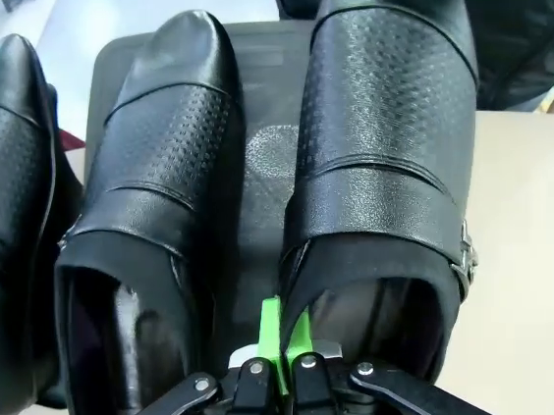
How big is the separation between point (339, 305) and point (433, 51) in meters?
0.11

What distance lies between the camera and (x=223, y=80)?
0.18 m

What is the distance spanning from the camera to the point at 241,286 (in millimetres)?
210

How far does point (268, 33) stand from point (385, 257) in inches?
6.94

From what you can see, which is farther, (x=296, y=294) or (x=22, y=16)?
(x=22, y=16)

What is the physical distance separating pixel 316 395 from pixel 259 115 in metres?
0.17

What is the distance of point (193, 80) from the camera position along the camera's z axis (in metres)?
0.18

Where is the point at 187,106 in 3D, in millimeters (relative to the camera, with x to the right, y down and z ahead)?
(-45, -51, 171)

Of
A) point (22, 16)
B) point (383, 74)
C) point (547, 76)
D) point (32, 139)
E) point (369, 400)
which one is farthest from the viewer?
point (22, 16)

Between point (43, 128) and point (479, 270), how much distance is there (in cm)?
37.1

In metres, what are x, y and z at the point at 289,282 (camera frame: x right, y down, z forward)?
(0.004, 0.023, 0.110)

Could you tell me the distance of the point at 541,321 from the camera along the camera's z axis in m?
0.27

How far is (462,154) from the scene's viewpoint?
0.415 feet

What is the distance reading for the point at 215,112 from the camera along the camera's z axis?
176 mm

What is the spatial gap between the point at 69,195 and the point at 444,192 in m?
0.24

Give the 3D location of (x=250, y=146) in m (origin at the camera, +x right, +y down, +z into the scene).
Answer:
(-0.016, -0.037, 0.216)

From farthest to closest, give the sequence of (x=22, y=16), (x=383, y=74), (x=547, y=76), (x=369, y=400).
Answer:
1. (x=22, y=16)
2. (x=547, y=76)
3. (x=383, y=74)
4. (x=369, y=400)

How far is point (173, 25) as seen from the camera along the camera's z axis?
7.70 inches

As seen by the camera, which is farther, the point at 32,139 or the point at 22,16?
the point at 22,16

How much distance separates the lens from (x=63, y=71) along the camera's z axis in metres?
1.45

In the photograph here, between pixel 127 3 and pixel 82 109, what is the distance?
69.4 cm

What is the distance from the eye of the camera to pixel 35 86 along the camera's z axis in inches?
7.70

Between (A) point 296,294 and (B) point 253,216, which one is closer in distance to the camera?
(A) point 296,294
